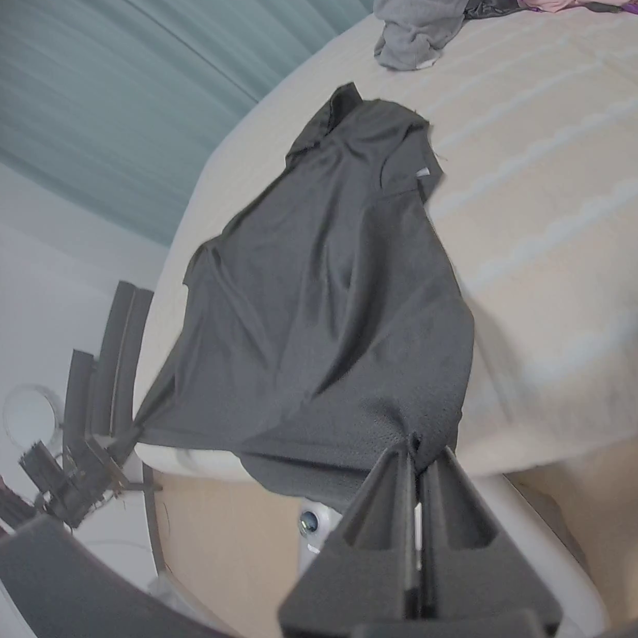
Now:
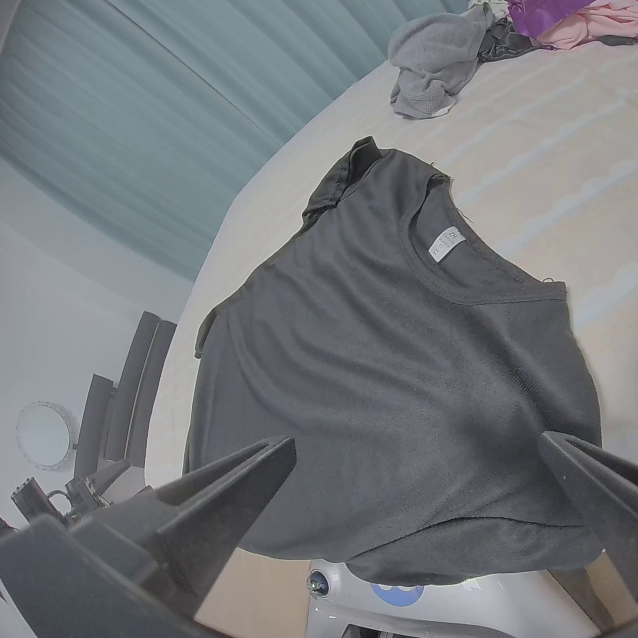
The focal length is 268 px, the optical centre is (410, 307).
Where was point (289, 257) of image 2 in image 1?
[271, 197]
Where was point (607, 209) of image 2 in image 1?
[576, 152]
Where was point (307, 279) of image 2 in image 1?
[289, 221]
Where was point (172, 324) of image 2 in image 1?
[149, 292]
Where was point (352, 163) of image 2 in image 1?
[334, 108]
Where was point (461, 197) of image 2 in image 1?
[441, 141]
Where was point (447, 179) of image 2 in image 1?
[427, 125]
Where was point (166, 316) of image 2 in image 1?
[143, 284]
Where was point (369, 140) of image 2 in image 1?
[351, 85]
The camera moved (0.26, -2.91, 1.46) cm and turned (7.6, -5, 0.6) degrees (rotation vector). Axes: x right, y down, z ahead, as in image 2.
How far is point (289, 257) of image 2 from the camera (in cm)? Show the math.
In image 1: (271, 197)
Lens distortion: too large to triangulate
Estimated depth ~ 38.8 cm
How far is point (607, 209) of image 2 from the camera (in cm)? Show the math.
In image 1: (576, 152)
Lens distortion: too large to triangulate
Estimated depth ~ 15.5 cm
